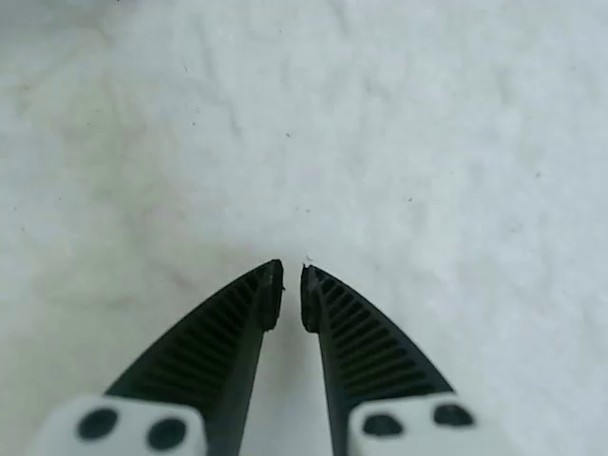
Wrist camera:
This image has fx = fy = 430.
> How far from the camera would you say point <123, 162> is?
15.4 cm.
> what depth is point <289, 403> at
13.9 cm.
> What's the spatial distance between point <215, 160> and point <190, 214>?
2.1 cm.
> What distance is there between point <467, 274> and point <187, 251>?
9.3 cm.
> What depth would a depth sensor at the camera report for point <467, 274>?
13.5 cm.
> Give me the range from the camera to point <215, 160>.
14.8 cm.
> Depth reading at point <190, 214>?
14.8 cm.
